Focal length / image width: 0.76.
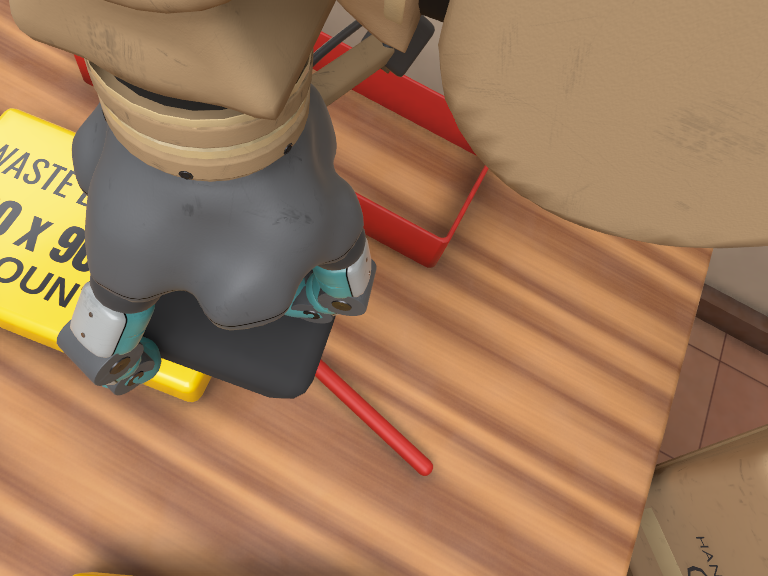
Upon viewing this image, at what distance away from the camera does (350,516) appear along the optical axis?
535 millimetres

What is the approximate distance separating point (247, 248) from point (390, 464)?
0.416 metres

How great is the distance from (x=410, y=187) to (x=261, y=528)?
400 millimetres

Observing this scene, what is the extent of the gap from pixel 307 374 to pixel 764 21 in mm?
262

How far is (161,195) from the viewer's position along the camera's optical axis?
0.175 meters

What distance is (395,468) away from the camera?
560 mm

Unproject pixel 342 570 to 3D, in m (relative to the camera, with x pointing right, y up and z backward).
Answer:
(-0.036, -0.247, -0.516)

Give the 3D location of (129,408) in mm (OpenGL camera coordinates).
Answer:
(-232, -110, -539)

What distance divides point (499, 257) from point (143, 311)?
1.679ft

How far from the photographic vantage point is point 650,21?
0.076 meters

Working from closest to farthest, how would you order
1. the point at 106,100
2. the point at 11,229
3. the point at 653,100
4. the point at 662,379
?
1. the point at 653,100
2. the point at 106,100
3. the point at 11,229
4. the point at 662,379

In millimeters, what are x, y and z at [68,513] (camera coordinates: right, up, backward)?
(-265, -190, -496)

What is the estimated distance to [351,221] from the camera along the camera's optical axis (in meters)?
0.214

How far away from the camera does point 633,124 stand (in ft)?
0.297

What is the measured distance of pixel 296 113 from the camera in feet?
0.547

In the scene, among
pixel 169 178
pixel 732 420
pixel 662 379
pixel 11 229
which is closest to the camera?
pixel 169 178

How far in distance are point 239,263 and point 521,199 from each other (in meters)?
0.578

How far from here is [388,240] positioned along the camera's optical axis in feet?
2.122

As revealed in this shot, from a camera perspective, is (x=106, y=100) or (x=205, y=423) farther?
(x=205, y=423)

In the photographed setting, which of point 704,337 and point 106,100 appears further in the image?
point 704,337

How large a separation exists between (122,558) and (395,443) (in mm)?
249

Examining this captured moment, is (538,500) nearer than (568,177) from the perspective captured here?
No

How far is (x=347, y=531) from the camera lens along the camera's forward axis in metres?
0.529
